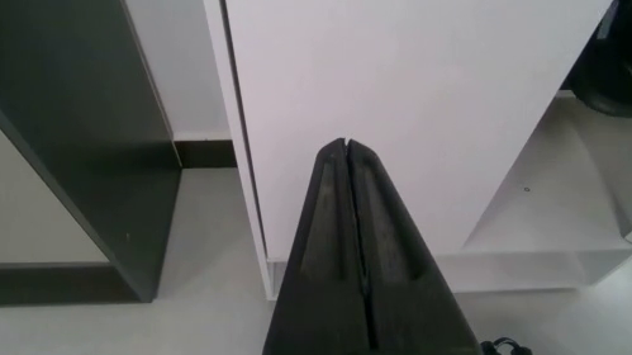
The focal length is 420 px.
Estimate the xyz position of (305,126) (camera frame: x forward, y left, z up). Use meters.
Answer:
(0.264, 0.006, 0.033)

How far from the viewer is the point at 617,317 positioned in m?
0.49

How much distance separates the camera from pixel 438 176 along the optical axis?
314mm

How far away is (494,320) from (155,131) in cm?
46.0

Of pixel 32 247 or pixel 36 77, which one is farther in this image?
pixel 32 247

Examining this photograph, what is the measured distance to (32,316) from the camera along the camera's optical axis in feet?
1.53

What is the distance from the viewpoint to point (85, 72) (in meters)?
0.34

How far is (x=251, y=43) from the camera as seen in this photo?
21.5 centimetres

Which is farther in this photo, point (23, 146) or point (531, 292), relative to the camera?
point (531, 292)

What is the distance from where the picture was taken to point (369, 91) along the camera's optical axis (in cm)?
24.4

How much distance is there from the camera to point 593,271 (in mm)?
477

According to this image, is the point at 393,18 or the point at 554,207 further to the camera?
the point at 554,207

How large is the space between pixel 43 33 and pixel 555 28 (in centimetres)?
32.5

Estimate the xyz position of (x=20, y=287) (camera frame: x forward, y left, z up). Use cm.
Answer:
(46.2, 33.4, -12.4)

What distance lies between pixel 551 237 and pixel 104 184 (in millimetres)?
440

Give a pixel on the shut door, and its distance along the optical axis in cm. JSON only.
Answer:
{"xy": [417, 52], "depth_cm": 22.4}

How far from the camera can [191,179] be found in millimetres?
577

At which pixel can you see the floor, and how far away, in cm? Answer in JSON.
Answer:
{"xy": [200, 269], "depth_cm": 50.4}

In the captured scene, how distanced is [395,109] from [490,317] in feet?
1.14
